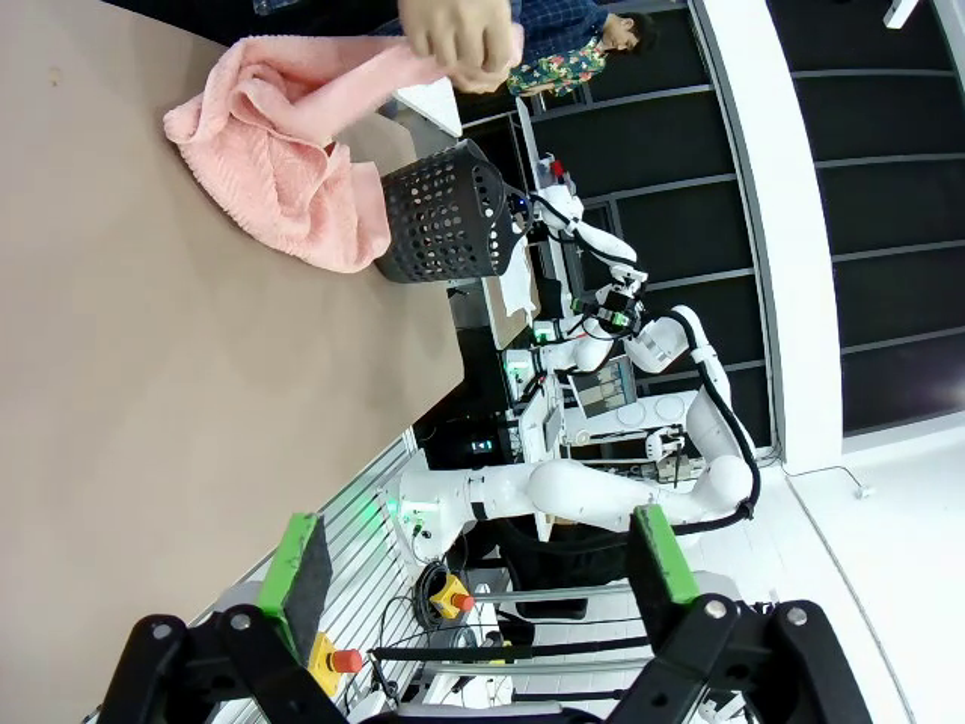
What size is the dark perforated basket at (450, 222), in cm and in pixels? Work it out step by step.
Actual span ≈ 20.8 cm
Edges: (437, 155), (448, 280)
Apparent span = √((448 - 437)² + (280 - 155)²) = 125 px
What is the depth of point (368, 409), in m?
0.801
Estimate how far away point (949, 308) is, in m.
3.547
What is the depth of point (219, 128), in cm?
48.9
